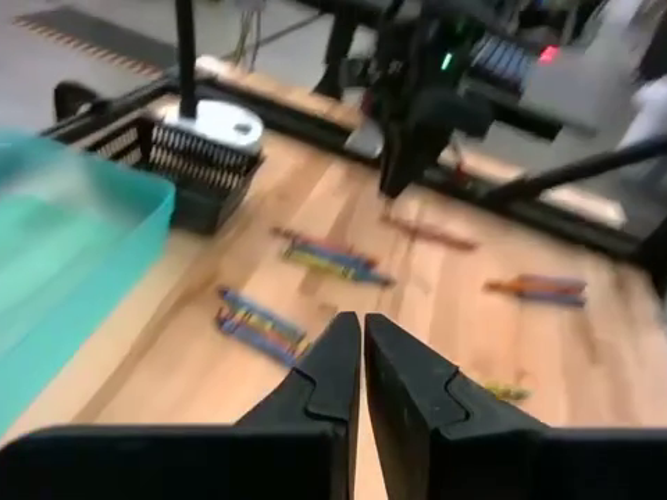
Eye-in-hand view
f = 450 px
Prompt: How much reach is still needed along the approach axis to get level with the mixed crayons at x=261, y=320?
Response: 24.7 cm forward.

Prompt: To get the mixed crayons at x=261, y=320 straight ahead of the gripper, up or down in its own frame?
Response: Move down.

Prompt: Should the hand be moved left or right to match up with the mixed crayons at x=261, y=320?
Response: Pretty sure it's left.

